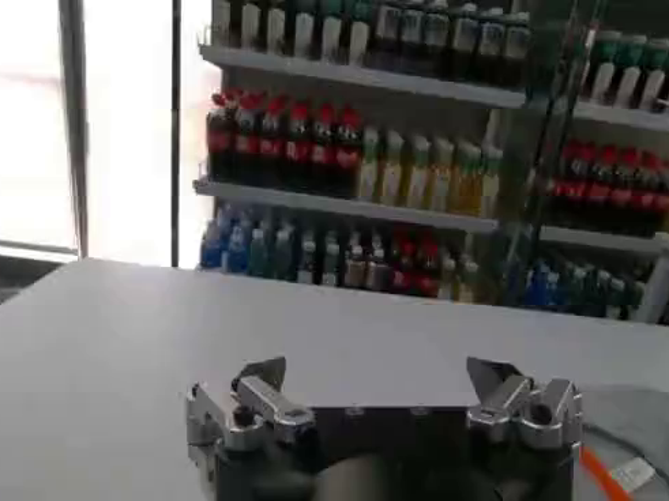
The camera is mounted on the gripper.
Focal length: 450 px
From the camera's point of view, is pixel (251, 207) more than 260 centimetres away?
No
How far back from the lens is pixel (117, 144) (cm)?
About 189.5 centimetres
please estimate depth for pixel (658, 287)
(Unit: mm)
About 1178 millimetres
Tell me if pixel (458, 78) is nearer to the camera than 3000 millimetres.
Yes
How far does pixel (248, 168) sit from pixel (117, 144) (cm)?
About 90.9 centimetres
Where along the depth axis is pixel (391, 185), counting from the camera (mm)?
About 1297 millimetres
